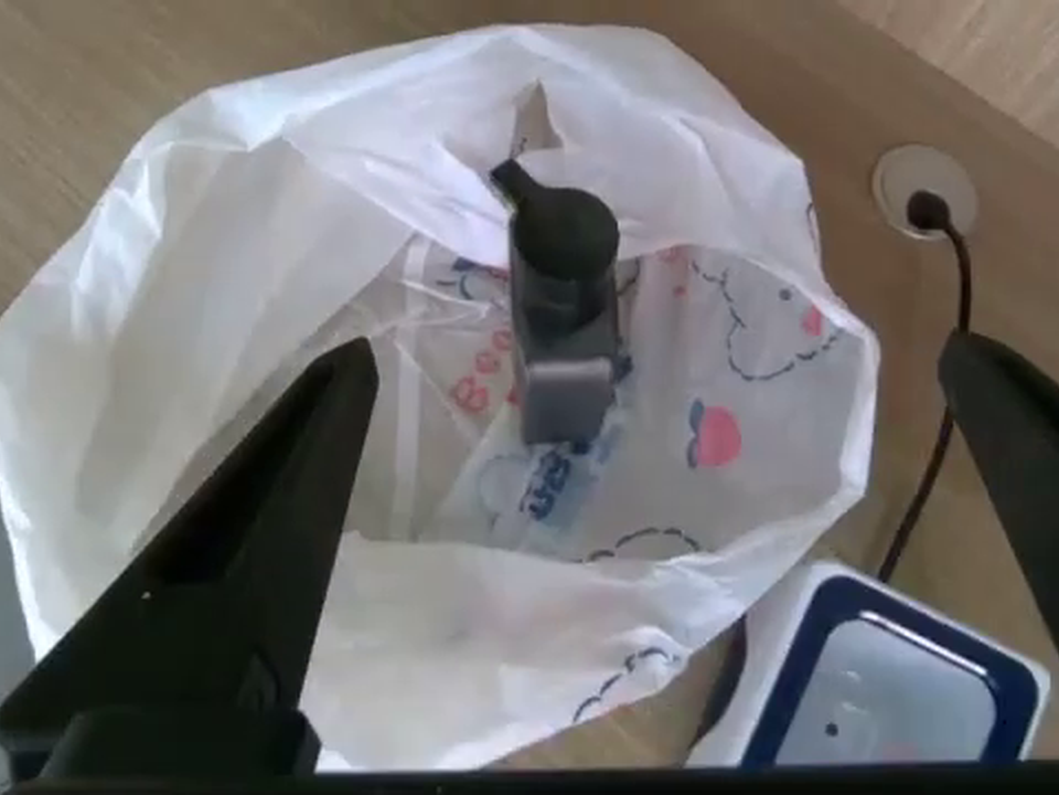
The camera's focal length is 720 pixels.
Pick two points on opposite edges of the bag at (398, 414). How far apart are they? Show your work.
Physical size ≈ 29.8 cm
Opposite edges: (3, 509), (844, 307)
Size in the image = √((844 − 3)² + (509 − 307)²) = 865 px
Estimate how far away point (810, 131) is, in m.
0.422
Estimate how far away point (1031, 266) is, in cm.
40.0
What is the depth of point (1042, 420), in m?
0.095
